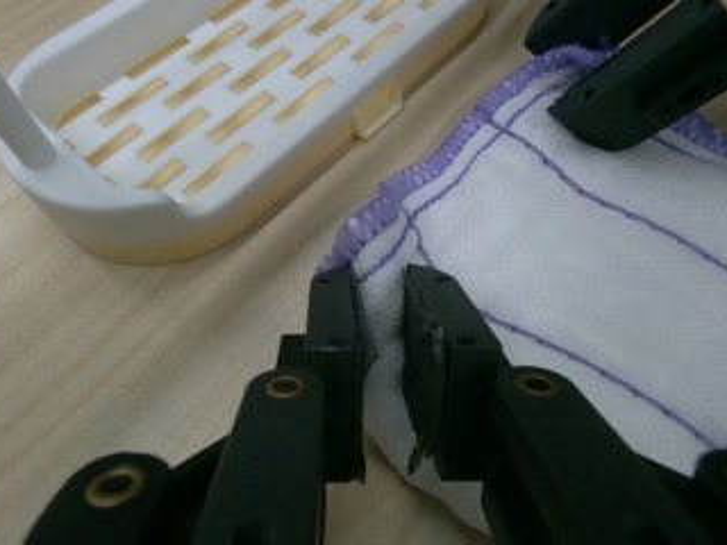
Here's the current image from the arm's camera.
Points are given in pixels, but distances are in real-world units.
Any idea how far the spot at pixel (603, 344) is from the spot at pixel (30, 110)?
about 144mm

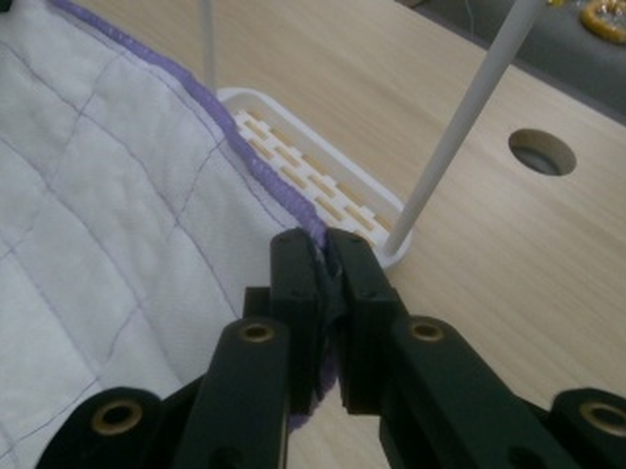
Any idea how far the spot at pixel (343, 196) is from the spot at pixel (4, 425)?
about 200mm

